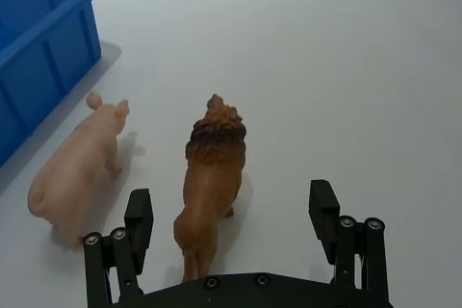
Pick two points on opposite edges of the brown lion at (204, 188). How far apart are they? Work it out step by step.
Actual size: about 2.9 cm
Endpoints: (183, 185), (237, 193)
Apparent size = sqrt((237 - 183)^2 + (193 - 185)^2) = 55 px
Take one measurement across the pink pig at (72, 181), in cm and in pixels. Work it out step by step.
Actual size: about 8.4 cm
Endpoints: (50, 224), (115, 104)
Apparent size = sqrt((115 - 50)^2 + (224 - 104)^2) = 136 px
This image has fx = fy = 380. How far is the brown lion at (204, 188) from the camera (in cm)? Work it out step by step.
Depth = focal length * actual size / apparent size = 380 * 2.9 / 55 = 20.0 cm
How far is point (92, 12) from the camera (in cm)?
31.9
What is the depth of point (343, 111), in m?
0.305
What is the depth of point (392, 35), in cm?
38.1
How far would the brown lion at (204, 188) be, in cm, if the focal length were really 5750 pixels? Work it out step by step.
Depth = focal length * actual size / apparent size = 5750 * 2.9 / 55 = 303.2 cm
